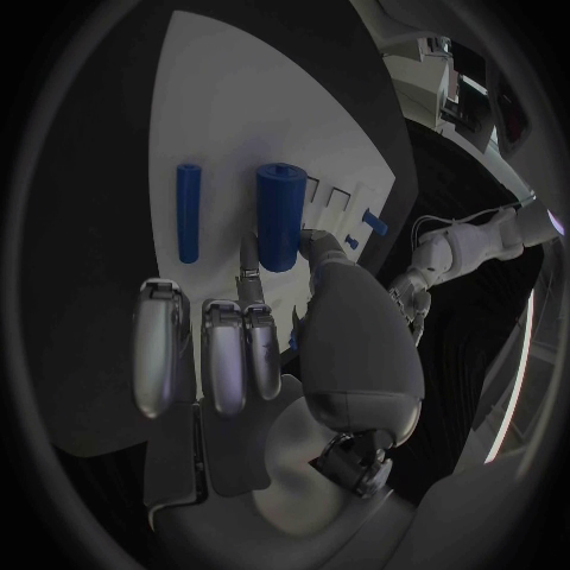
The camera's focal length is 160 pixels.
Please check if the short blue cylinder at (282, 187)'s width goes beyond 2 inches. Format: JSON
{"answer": false}
